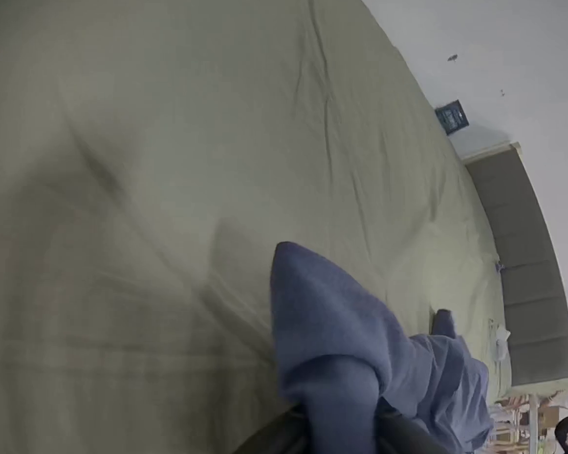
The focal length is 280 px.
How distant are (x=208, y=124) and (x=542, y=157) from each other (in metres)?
1.823

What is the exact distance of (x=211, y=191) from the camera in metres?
0.127

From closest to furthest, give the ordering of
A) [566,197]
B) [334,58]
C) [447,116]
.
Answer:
1. [334,58]
2. [447,116]
3. [566,197]

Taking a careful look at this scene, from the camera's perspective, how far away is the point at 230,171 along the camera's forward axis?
0.139 meters

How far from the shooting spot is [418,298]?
10.21 inches

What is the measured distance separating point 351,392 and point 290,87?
206 millimetres

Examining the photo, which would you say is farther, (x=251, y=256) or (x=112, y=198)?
(x=251, y=256)

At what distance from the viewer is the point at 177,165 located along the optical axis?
119 millimetres

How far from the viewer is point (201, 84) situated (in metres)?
0.141

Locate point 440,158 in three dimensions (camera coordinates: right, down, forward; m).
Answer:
(0.379, -0.189, 0.611)

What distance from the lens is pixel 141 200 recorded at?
10.2 centimetres

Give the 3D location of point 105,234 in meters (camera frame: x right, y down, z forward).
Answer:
(-0.065, 0.000, 0.089)

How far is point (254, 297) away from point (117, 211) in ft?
0.228

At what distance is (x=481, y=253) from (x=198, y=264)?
0.894 meters

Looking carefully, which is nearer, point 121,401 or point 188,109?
point 121,401

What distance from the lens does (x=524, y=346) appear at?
686mm

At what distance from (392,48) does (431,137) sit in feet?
1.107

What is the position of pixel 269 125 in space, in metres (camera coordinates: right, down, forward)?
(-0.011, -0.064, 0.170)

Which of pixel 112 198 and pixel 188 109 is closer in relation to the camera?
pixel 112 198

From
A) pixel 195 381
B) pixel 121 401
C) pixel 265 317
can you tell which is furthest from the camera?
pixel 265 317

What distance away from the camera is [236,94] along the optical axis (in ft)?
0.517

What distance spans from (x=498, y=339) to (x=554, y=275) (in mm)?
393

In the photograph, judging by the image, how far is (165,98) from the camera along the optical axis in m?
0.123
